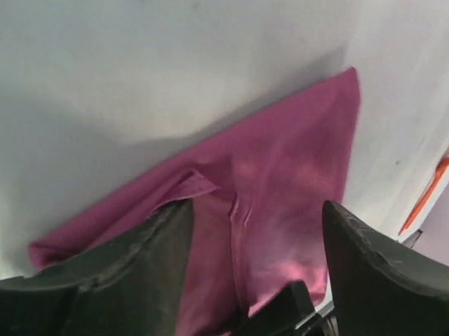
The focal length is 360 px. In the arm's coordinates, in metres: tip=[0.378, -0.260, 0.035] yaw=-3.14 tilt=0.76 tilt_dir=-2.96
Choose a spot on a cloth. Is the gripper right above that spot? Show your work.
Cloth: pixel (259, 175)
Going straight down, the gripper lands at: (222, 179)
Error right in the image ~ 0.020 m
Error up in the image ~ -0.010 m
Image right, in the arm's axes = (cos(yaw), sin(yaw)) = (cos(-3.14), sin(-3.14)) = (-1.000, -0.002)
Image up, in the arm's axes = (-sin(yaw), cos(yaw)) = (0.002, -1.000)
Move = error right * image right + error up * image up = 0.020 * (-1.000, -0.002) + (-0.010) * (0.002, -1.000) = (-0.020, 0.010) m
Target = tip + move = (0.378, -0.260) + (-0.020, 0.010) = (0.358, -0.250) m
Distance to move = sqrt((-0.020)**2 + 0.010**2) = 0.022 m
Lined up (within 0.02 m)? 0.022 >= 0.02, so no
